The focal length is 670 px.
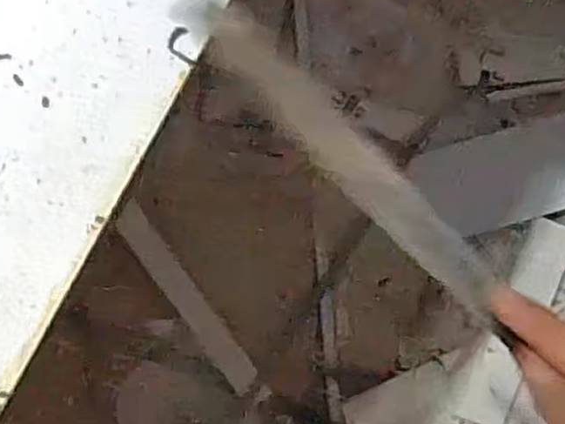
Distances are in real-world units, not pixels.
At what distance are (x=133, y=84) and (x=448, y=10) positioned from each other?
0.857 metres

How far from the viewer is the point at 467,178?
1087 mm

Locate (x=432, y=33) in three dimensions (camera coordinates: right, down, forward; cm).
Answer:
(23.8, -27.9, 106.4)

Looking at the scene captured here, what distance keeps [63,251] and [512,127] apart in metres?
0.904

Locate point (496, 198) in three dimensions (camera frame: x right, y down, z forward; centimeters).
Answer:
(35.3, -2.1, 108.5)

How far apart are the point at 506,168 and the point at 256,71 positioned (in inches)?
33.74

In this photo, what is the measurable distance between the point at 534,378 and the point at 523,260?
85.4 cm

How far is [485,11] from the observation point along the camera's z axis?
1.047m

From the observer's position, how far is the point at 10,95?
30.0 centimetres

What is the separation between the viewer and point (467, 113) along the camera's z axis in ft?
3.508

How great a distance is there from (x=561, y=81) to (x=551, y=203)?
7.68 inches

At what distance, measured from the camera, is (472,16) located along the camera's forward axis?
1.052 metres

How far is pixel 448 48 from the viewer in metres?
1.072

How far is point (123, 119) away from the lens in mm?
301

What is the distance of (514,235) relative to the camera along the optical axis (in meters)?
1.098

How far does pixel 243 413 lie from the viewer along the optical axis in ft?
3.566

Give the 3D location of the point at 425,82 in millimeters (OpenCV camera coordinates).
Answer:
(230, -206, 1075)

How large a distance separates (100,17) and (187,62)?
0.132 ft
